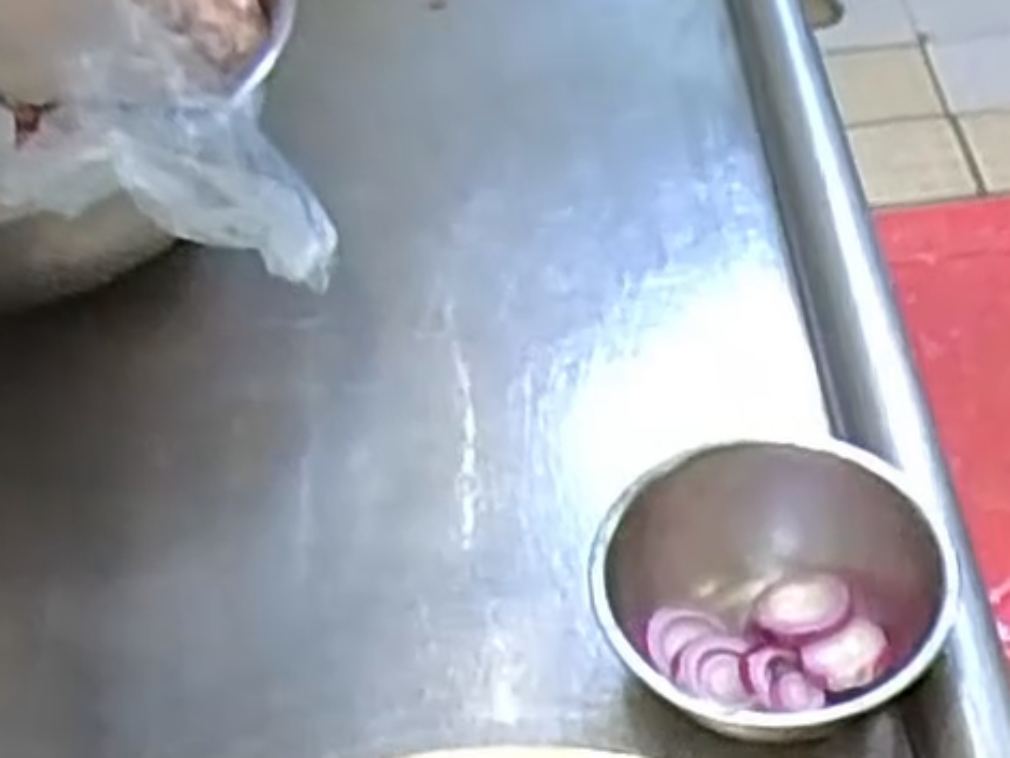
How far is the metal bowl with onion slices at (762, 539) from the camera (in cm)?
63.8
